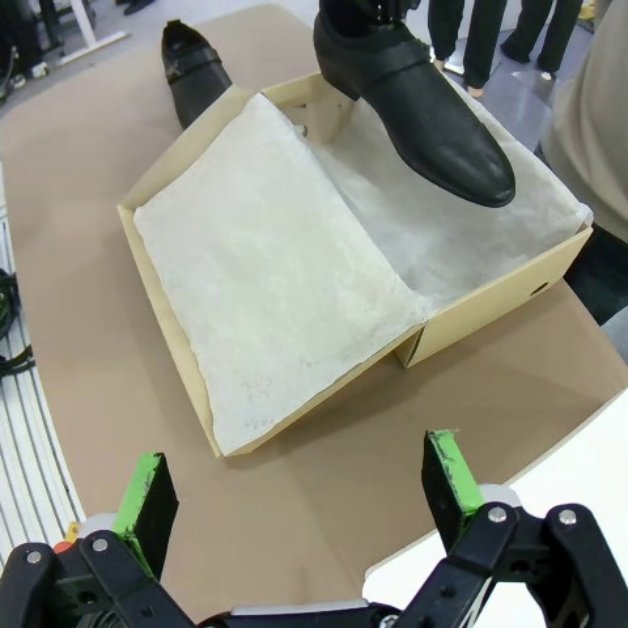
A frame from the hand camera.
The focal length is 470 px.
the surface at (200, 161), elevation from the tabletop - 0.068 metres.
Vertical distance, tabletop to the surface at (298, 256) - 0.085 metres.
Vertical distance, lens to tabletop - 0.453 metres.
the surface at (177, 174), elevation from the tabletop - 0.050 metres.
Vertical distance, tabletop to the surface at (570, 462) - 0.141 metres.
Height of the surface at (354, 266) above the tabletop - 0.106 metres.
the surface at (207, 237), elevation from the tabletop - 0.042 metres.
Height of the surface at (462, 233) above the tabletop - 0.000 metres.
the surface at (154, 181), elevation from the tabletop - 0.051 metres.
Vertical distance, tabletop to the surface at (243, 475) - 0.000 metres.
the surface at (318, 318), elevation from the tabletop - 0.076 metres.
